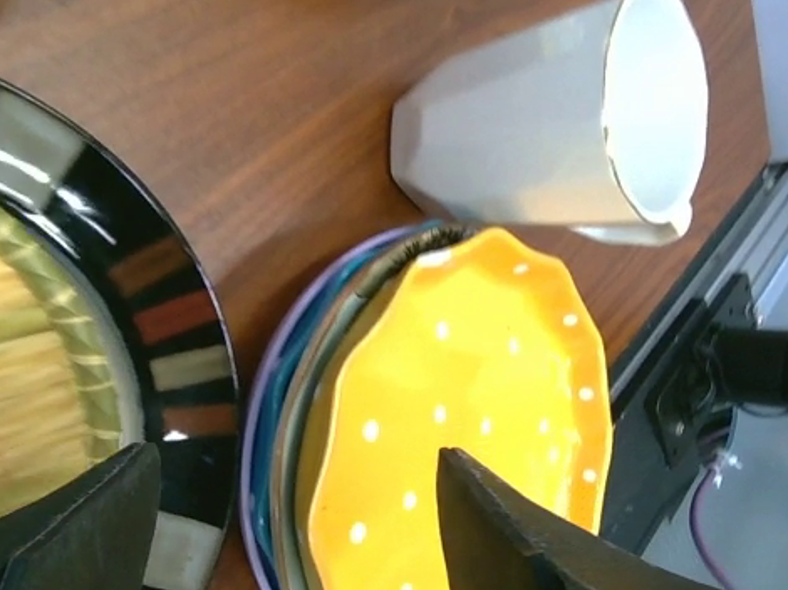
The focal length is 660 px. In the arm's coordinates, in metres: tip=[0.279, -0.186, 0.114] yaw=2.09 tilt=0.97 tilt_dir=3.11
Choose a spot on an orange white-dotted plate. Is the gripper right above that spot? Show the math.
Orange white-dotted plate: at (480, 359)
Going straight down, the gripper lands at: (141, 405)
Offset right in the image ≈ 0.139 m
Offset up in the image ≈ 0.011 m
Image right, in the arm's axes = (cos(yaw), sin(yaw)) = (cos(2.09), sin(2.09)) = (-0.496, 0.868)
Image up, in the arm's axes = (-sin(yaw), cos(yaw)) = (-0.868, -0.496)
Move = offset right · image right + offset up · image up = 0.139 · (-0.496, 0.868) + 0.011 · (-0.868, -0.496) = (-0.078, 0.115) m
New position = tip + move = (0.279, -0.186) + (-0.078, 0.115) = (0.201, -0.071) m
Length of the move = √((-0.078)² + 0.115²) = 0.139 m
Lined up (within 0.02 m)? 0.139 ≥ 0.02, so no
